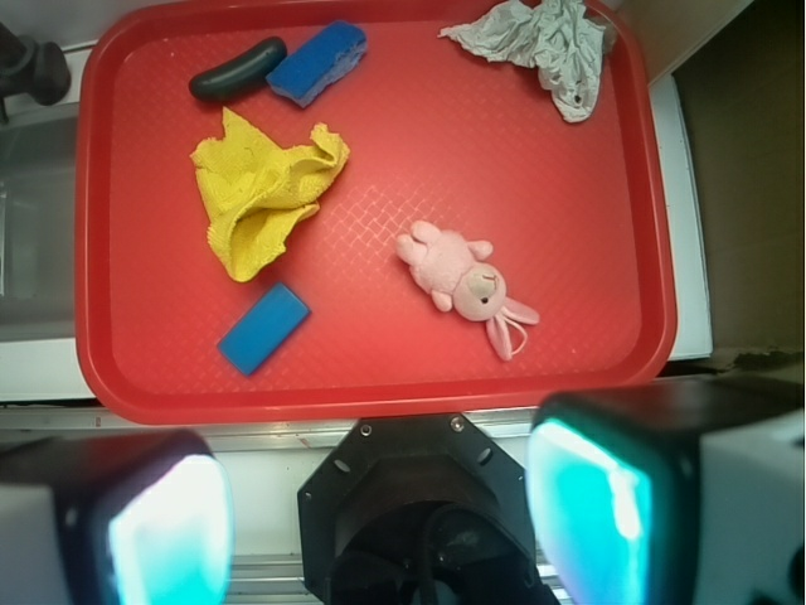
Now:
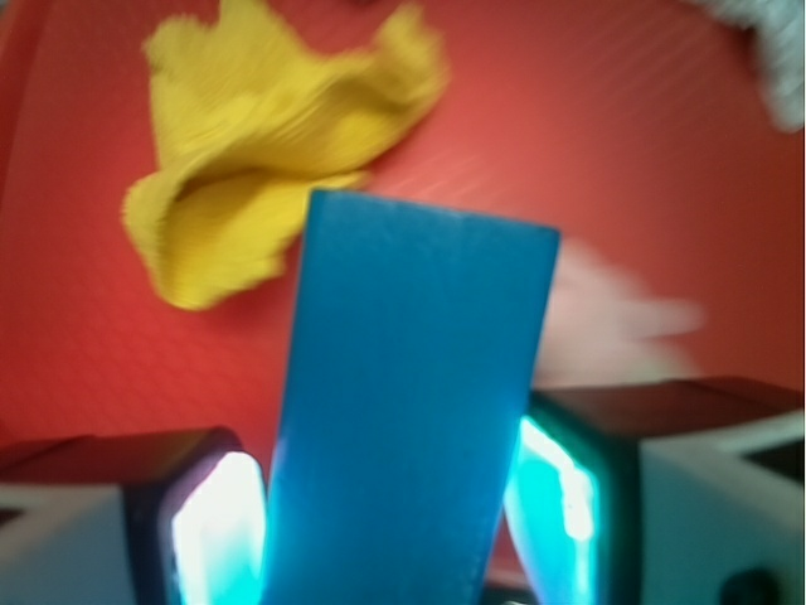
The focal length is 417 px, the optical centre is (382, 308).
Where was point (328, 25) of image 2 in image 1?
[286, 123]
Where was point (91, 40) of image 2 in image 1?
[148, 150]
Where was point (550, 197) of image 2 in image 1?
[425, 196]
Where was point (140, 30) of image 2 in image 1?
[178, 141]
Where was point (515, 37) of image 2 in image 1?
[391, 110]
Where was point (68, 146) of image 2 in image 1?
[148, 214]
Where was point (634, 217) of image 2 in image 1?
[475, 198]
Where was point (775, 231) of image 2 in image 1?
[569, 187]
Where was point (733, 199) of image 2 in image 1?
[537, 175]
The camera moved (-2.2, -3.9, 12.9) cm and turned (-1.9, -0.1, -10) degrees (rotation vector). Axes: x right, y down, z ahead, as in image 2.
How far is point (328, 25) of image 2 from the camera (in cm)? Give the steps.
Same point in image 1: (286, 123)
Lens distortion: too large to triangulate
Estimated depth ≈ 16.3 cm
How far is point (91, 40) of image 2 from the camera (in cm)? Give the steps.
Same point in image 1: (148, 150)
Lens distortion: too large to triangulate
Estimated depth ≈ 16.4 cm
